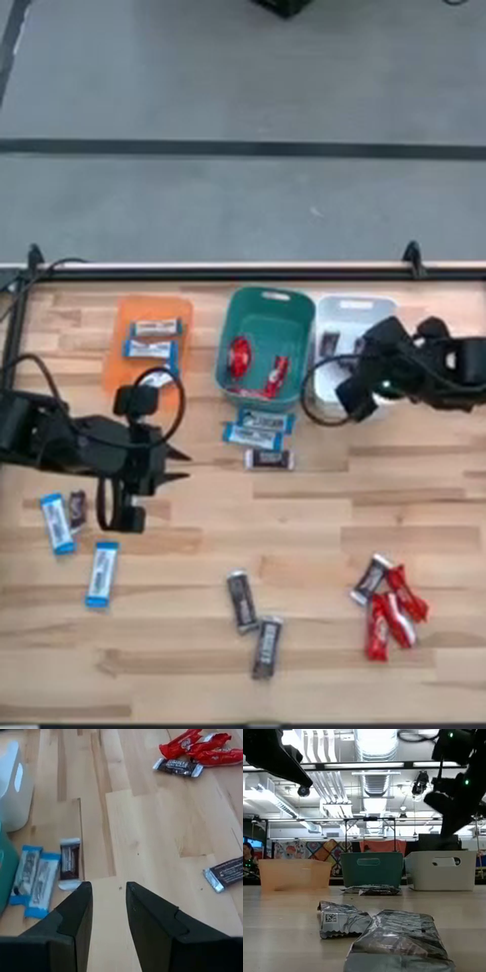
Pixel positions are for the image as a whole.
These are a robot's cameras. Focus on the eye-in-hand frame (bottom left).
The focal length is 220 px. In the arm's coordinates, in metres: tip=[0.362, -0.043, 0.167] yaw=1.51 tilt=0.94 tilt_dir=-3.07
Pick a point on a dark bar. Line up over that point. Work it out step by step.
Dark bar: pixel (68, 860)
Where the gripper would land: (125, 949)
Gap right in the image ≈ -0.069 m
Gap up in the image ≈ 0.117 m
Image right, in the arm's axes = (cos(yaw), sin(yaw)) = (cos(1.51), sin(1.51)) = (0.061, 0.998)
Image up, in the arm's axes = (-sin(yaw), cos(yaw)) = (-0.998, 0.061)
Move = gap right × image right + gap up × image up = -0.069 × (0.061, 0.998) + 0.117 × (-0.998, 0.061) = (-0.121, -0.062) m
Goal = tip + move = (0.362, -0.043) + (-0.121, -0.062) = (0.241, -0.105) m
Length of the move = √((-0.121)² + (-0.062)²) = 0.136 m
Already lined up (within 0.02 m)? 0.136 ≥ 0.02, so no
